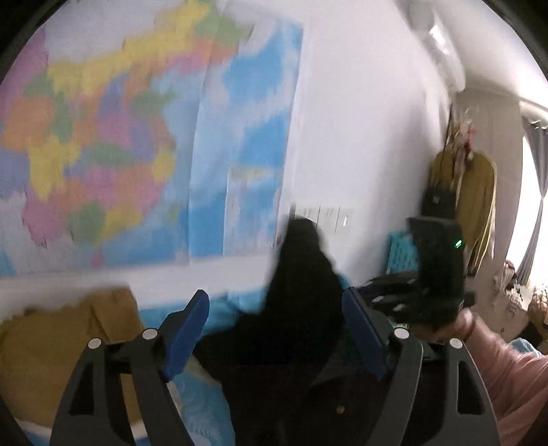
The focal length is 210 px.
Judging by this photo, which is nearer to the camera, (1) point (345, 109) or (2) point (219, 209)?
(2) point (219, 209)

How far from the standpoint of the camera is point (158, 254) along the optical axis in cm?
36.6

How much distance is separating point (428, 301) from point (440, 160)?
1129 millimetres

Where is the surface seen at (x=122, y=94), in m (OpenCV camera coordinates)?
(-0.243, -0.231, 0.215)

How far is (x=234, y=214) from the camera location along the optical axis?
0.43 m

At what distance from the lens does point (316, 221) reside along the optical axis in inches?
22.22

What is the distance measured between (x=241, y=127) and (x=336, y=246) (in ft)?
1.51

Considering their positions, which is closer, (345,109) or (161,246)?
(161,246)

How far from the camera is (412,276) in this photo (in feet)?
0.79

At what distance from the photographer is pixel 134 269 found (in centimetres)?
34.8

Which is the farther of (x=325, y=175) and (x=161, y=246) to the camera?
(x=325, y=175)

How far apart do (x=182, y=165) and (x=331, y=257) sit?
1.688 ft

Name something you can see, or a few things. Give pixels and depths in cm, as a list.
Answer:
- coloured wall map [120, 137]: 24.5 cm

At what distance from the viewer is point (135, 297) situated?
36.0 cm

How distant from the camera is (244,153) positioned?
0.39 meters

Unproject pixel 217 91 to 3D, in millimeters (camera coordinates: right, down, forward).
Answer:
(-101, -267, 310)

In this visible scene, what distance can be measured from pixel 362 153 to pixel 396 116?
0.29m

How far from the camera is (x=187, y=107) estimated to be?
0.29 metres
